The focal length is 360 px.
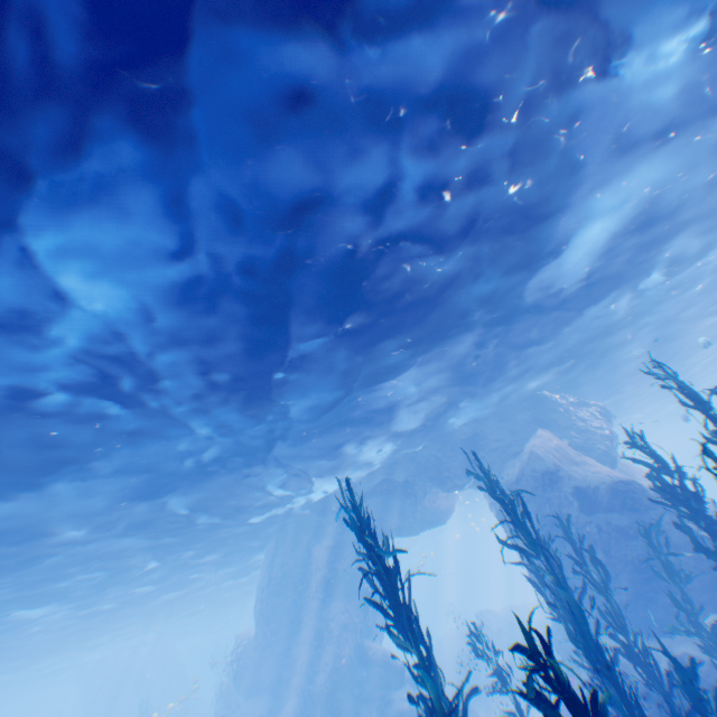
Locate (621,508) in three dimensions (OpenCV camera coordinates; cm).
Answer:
(907, 516, 1238)

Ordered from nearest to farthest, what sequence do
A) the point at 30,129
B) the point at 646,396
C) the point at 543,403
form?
the point at 30,129, the point at 543,403, the point at 646,396

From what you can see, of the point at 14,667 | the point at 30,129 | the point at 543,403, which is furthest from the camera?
the point at 14,667

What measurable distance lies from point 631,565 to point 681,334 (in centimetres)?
1384

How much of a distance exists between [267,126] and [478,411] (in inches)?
645

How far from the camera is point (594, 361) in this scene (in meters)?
18.3

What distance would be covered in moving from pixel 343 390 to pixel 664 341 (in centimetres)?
1858

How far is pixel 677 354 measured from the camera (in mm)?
22141

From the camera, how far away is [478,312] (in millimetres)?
11352

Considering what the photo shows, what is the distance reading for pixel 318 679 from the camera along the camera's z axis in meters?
19.8

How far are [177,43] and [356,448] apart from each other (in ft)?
49.8

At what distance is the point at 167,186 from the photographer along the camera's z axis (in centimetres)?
570

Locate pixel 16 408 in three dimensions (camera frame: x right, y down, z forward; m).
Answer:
(-7.88, 1.15, 8.25)

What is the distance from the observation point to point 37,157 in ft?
16.1

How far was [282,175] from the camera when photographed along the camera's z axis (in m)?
6.14

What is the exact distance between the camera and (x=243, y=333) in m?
8.73

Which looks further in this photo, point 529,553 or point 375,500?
point 375,500

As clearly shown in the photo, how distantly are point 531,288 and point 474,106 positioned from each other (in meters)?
6.44

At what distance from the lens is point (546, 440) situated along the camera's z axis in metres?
15.3

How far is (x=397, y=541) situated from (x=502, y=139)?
163 feet

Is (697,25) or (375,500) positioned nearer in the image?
(697,25)

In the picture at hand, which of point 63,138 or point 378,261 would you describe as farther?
point 378,261

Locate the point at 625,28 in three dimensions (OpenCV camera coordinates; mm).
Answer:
(4536, -5601, 6086)
